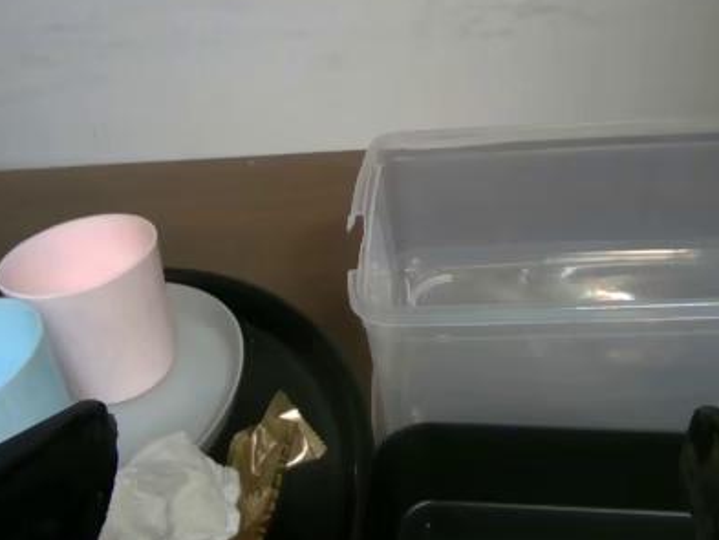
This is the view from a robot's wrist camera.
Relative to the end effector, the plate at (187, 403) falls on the left.
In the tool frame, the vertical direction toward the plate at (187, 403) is down.
